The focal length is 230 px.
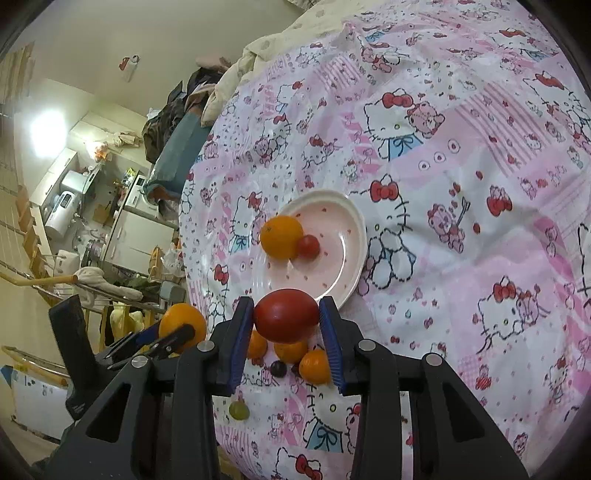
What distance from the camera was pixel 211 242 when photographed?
48.3 cm

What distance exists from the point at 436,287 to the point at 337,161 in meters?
0.23

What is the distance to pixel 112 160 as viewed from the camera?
2.23 meters

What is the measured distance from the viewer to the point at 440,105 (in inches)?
7.42

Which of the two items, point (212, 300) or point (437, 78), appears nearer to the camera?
point (437, 78)

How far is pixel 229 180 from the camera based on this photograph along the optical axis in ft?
1.65

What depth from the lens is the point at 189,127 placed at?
70.4 centimetres

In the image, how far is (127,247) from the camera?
81.53 inches

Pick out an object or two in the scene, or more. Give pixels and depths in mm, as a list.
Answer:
- red tomato (286, 319): 108 mm
- plate (347, 236): 276 mm
- dark grape (277, 368): 274 mm

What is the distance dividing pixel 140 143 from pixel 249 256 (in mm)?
3197

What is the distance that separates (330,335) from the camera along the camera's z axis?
87mm

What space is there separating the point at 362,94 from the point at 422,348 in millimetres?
391

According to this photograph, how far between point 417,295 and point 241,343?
0.579 feet

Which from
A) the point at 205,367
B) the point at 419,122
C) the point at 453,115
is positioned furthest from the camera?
the point at 419,122

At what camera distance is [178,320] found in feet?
0.72

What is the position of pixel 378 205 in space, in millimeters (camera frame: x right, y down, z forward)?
(106, -47, 247)

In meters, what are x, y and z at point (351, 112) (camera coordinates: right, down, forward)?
(0.111, -0.229, 0.331)

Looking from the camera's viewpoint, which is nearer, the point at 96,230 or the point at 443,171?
the point at 443,171
